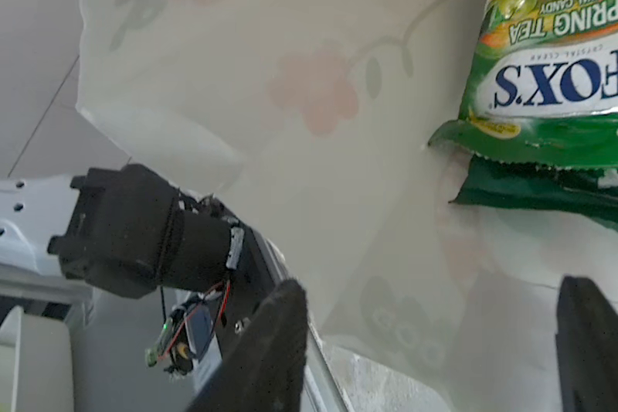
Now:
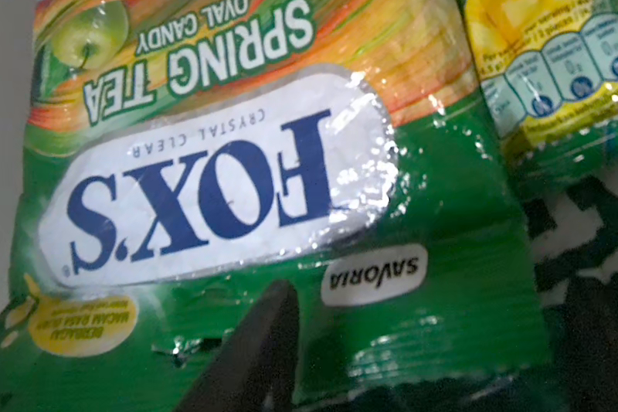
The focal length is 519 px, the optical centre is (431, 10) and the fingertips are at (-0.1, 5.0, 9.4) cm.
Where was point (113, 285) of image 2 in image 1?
[511, 116]
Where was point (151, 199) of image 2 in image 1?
[536, 80]
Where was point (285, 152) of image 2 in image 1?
[610, 64]
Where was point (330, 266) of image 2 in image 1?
out of view
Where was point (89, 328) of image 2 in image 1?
[498, 127]
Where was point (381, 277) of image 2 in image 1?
out of view
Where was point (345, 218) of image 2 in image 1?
out of view
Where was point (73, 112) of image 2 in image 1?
[502, 38]
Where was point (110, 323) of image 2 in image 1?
[507, 130]
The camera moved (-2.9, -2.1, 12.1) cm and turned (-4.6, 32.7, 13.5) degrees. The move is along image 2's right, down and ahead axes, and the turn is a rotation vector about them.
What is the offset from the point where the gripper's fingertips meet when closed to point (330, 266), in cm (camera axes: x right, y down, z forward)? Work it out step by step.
Same point in image 1: out of view, so can't triangulate
Estimated depth ~ 11.2 cm
Right of the camera ~ -2.2 cm
Down from the camera ~ 5.1 cm
From the fingertips = (right, down, depth) - fingertips = (-2.2, 5.1, 11.2) - (-0.1, 5.0, 9.4) = (-2.1, 0.1, 1.8) cm
Between the fingers? no
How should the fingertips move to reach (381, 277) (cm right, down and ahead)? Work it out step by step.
Same point in image 1: out of view, so can't triangulate
Estimated depth ~ 10.6 cm
Right of the camera ~ -1.0 cm
Down from the camera ~ 5.0 cm
From the fingertips = (right, down, depth) - fingertips = (-1.0, 5.0, 10.6) - (-0.1, 5.0, 9.4) = (-0.9, 0.0, 1.2) cm
Between the fingers? maybe
